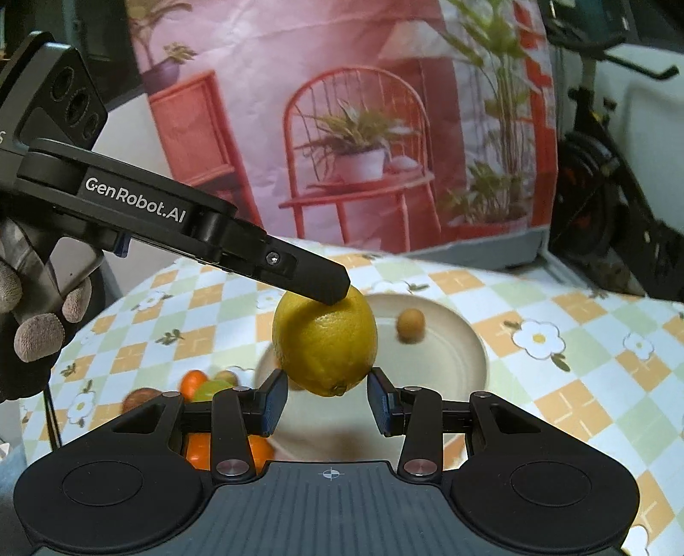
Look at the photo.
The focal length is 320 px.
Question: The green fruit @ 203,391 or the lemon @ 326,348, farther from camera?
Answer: The green fruit

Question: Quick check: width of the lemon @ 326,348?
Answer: 4.6 cm

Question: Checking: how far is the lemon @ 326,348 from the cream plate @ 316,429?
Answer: 13.9 cm

